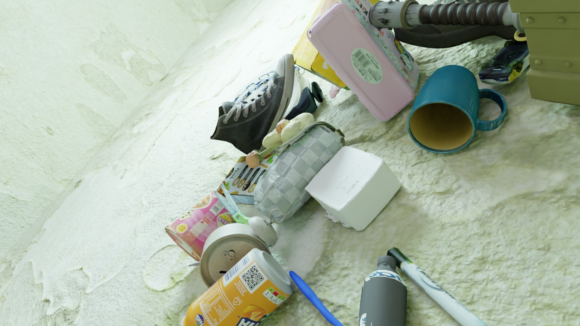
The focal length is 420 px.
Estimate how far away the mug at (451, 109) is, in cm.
54.6
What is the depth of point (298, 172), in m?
0.609
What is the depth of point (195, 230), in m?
0.717
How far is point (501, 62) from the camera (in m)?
0.546
